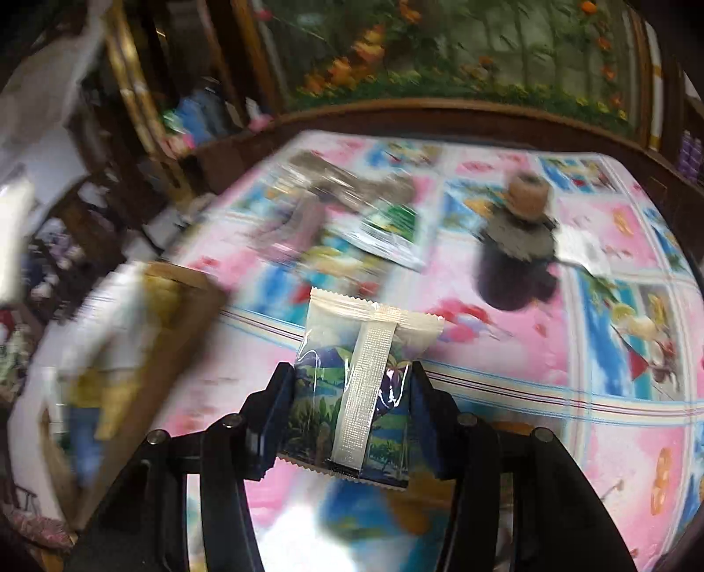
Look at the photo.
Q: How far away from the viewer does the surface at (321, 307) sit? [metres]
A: about 0.132 metres
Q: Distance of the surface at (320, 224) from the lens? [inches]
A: about 11.4 inches
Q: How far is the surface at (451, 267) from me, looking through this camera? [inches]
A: about 8.8 inches
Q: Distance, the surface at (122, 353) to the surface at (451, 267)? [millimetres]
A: about 279 millimetres
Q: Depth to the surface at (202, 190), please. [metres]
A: about 1.805 metres
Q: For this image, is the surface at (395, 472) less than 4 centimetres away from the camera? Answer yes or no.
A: no
